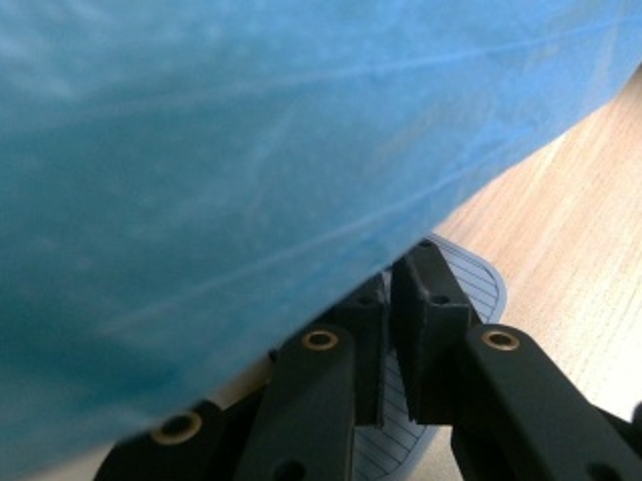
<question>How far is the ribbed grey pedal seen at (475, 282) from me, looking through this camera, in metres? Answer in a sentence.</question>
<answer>The ribbed grey pedal seen at (475, 282) lies at roughly 0.123 m from the camera.</answer>
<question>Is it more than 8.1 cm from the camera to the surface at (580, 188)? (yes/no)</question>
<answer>yes</answer>
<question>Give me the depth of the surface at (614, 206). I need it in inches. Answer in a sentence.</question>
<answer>The surface at (614, 206) lies at roughly 5.4 in from the camera.</answer>
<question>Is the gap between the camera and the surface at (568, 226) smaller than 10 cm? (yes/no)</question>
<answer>no</answer>
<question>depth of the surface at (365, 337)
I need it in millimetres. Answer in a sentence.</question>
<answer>Relative to the camera, the surface at (365, 337) sits at a depth of 76 mm.</answer>
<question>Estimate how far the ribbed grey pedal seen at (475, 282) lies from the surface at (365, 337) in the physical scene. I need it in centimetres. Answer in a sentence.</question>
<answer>The real-world distance between the surface at (365, 337) and the ribbed grey pedal seen at (475, 282) is approximately 6.0 cm.</answer>
